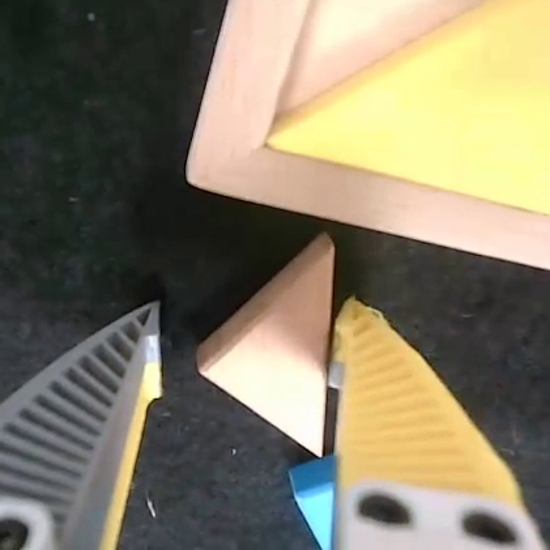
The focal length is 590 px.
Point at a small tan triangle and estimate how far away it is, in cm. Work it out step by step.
Pixel: (264, 357)
Edge pixels: (209, 338), (327, 345)
Size in the image = sqrt((327 - 209)^2 + (345 - 338)^2) = 118 px
Physical size: about 2.2 cm
Distance from the camera = focal length * physical size / size in the image = 590 * 2.2 / 118 = 11.0 cm
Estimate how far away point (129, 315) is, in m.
0.109
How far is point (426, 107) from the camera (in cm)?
9.1
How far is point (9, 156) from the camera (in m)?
0.099
